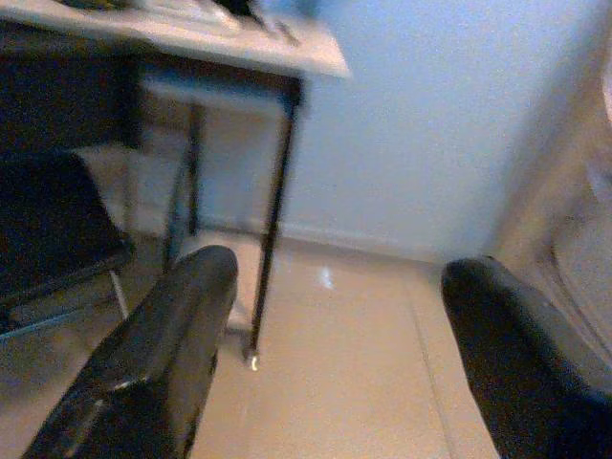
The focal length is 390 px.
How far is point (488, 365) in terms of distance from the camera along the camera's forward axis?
0.254 feet

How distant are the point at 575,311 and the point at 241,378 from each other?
765 mm

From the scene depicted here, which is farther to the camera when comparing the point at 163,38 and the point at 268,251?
the point at 268,251

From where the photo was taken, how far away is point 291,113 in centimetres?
57.5

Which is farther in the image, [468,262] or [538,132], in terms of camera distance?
[538,132]

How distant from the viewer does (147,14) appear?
53.0 centimetres

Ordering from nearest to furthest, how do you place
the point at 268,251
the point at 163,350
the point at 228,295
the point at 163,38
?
the point at 163,350 < the point at 228,295 < the point at 163,38 < the point at 268,251

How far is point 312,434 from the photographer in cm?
81.0

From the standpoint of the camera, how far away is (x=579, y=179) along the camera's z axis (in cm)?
86.6

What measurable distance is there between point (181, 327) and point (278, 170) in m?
0.640

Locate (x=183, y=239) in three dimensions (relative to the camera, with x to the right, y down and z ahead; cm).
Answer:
(-33.2, 2.9, 102.1)

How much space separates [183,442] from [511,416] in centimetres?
5.8

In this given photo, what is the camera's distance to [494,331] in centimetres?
7.8

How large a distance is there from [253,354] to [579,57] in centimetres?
99.6

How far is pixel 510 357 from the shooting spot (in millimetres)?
72

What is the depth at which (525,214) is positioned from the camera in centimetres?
103.4

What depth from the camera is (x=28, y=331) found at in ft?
2.701

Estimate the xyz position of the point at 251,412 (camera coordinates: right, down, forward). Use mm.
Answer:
(-124, 388, 818)

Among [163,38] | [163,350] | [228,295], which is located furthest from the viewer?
[163,38]

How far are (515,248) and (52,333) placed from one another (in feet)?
3.798

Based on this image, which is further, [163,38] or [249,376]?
[249,376]

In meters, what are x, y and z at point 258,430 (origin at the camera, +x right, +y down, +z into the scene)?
(-0.105, 0.416, 0.796)

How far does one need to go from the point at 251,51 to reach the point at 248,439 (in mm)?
714
